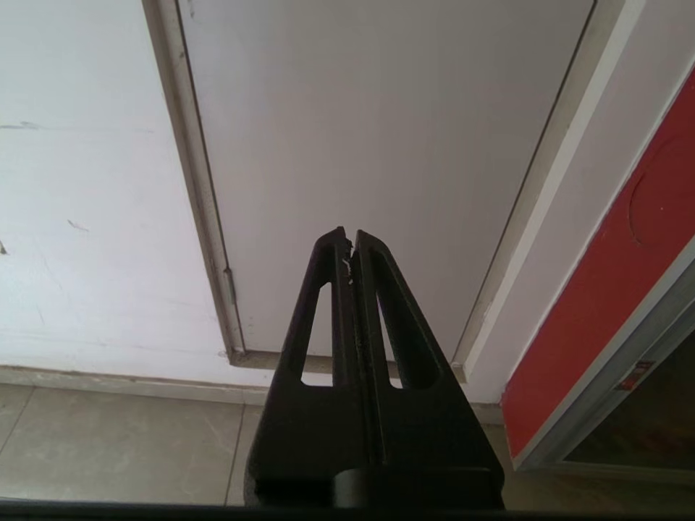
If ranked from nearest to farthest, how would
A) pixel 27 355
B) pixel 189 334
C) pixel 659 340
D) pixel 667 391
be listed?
pixel 659 340, pixel 667 391, pixel 189 334, pixel 27 355

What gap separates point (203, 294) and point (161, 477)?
507 mm

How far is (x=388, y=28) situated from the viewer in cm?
58.2

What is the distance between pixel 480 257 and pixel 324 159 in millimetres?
344

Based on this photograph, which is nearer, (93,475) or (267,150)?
(267,150)

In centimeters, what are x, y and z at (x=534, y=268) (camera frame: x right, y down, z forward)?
(31.7, 1.2, 83.4)

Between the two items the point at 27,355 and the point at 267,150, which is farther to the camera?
the point at 27,355

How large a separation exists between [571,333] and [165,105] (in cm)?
72.8

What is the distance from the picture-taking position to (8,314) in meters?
1.001

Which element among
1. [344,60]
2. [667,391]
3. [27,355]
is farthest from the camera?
[27,355]

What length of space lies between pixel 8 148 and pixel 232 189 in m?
0.347

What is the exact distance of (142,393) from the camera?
1.202 metres

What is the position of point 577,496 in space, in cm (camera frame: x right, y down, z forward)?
(52.8, 54.5, 112.7)

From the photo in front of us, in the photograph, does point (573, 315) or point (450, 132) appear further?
point (573, 315)

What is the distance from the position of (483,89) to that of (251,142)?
13.07 inches

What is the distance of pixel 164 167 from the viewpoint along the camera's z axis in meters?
0.704

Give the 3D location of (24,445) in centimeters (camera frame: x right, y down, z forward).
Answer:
(-81.2, 46.5, 110.9)

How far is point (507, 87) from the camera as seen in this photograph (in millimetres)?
636

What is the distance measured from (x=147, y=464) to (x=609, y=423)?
3.272ft

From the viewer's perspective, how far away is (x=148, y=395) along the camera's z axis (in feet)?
3.963

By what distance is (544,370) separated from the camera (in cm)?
90.7

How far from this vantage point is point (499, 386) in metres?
1.117

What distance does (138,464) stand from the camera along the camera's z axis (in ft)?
3.616
